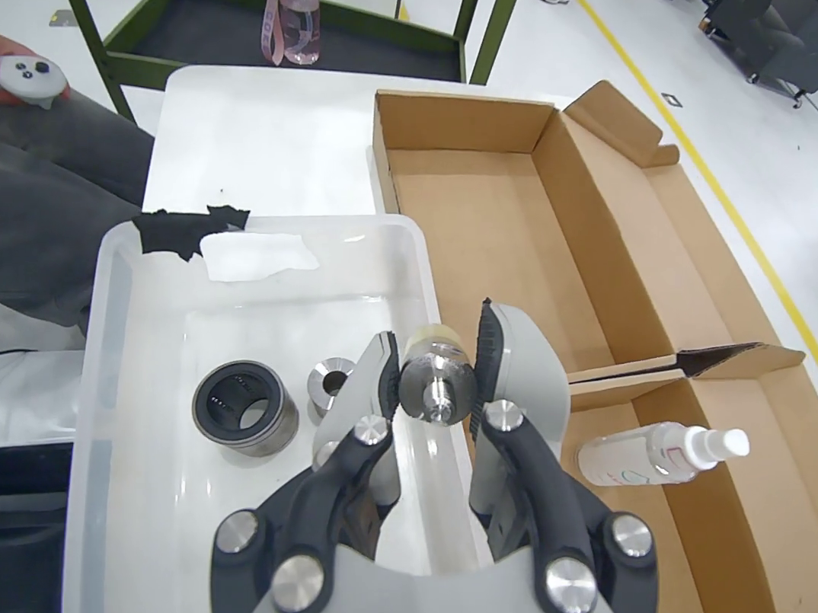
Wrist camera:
### If the photo were cut along a vertical line running between the metal cylinder at <244, 408> and the white-capped bottle at <667, 450>, which piece would hold the white-capped bottle at <667, 450>, the left or right one?
right

### To tow the metal cylinder at <244, 408> closer to the centre of the photo, which side of it should the rope be tied to, left or right?
right

### Does the right half of the photo contain less or more of the white cap at <711, 445> than the left half?
more

